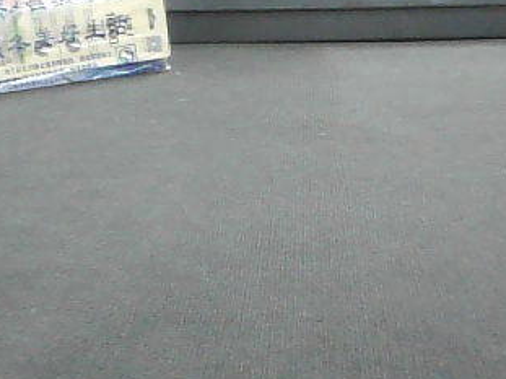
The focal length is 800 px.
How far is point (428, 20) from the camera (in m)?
1.018
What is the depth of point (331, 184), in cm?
56.7
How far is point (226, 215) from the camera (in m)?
0.507
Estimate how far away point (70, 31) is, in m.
0.834
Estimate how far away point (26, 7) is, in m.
0.809
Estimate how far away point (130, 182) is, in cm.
56.2
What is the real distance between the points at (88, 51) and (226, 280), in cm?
52.0
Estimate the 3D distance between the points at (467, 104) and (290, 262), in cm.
36.6
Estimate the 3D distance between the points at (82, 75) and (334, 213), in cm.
46.1
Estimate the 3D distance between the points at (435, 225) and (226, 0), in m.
0.639
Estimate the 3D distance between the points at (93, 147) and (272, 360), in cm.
35.6
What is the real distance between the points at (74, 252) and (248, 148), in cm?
21.8
